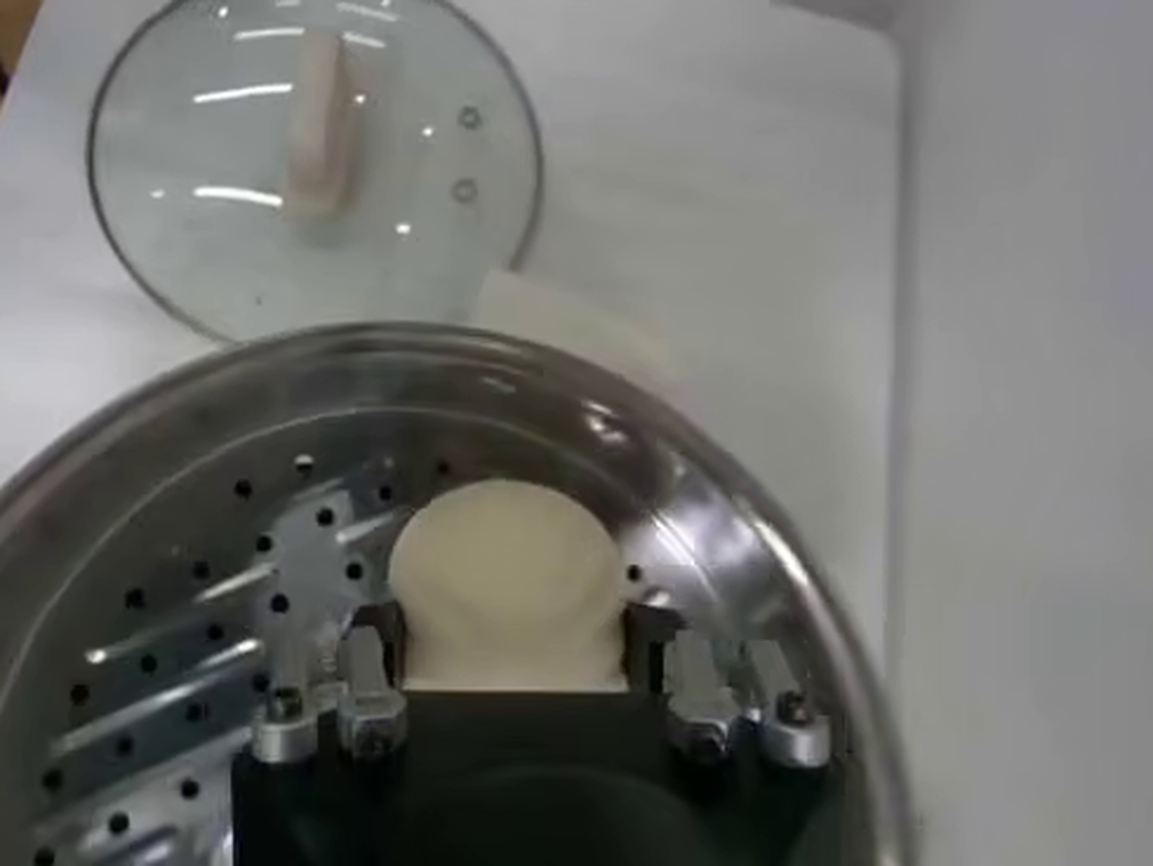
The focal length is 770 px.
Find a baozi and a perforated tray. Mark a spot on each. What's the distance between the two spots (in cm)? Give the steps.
Baozi: pixel (500, 584), depth: about 21.8 cm
Perforated tray: pixel (198, 636), depth: about 27.7 cm
Gap across the image: about 11.1 cm
Depth gap = 27.7 - 21.8 = 5.9 cm
Distance = sqrt(gap across the image^2 + depth gap^2) = sqrt(11.1^2 + 5.9^2) = 12.6 cm
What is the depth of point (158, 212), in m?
0.469
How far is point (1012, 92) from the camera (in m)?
0.467
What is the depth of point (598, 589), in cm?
22.0
